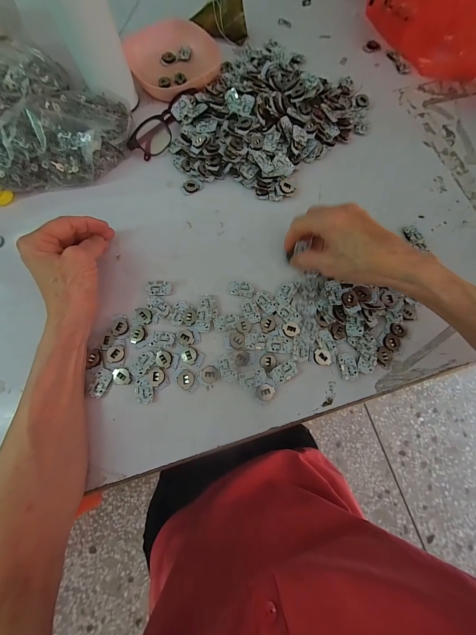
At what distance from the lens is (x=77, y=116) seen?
310 millimetres

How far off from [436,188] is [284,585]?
491 millimetres

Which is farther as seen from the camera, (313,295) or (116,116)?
(116,116)

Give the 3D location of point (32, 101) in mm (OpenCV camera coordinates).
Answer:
(-255, -267, 300)

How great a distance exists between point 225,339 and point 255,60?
460 mm

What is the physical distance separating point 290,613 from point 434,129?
606 mm

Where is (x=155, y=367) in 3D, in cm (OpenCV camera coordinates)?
(-8.9, 5.4, 26.1)

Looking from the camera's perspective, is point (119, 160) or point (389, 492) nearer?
point (119, 160)

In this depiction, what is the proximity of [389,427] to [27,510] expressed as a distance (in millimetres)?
1166

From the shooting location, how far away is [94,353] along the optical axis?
26.5cm

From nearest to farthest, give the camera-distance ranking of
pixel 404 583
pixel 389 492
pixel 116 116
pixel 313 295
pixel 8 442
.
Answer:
pixel 404 583 → pixel 8 442 → pixel 313 295 → pixel 116 116 → pixel 389 492

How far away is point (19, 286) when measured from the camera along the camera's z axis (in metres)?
0.313

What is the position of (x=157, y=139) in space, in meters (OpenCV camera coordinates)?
(-0.116, -0.256, 0.350)

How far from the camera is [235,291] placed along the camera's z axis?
0.288 m

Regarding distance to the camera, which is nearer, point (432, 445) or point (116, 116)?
point (116, 116)

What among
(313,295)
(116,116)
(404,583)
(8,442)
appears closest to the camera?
(404,583)

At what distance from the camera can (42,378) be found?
0.219 m

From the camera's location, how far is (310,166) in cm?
34.2

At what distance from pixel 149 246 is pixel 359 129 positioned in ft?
1.162

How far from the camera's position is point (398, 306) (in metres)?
0.279

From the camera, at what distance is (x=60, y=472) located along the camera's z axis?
0.211 metres

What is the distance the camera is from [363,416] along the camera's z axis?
1.005 metres

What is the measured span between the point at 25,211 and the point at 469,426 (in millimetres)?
1557
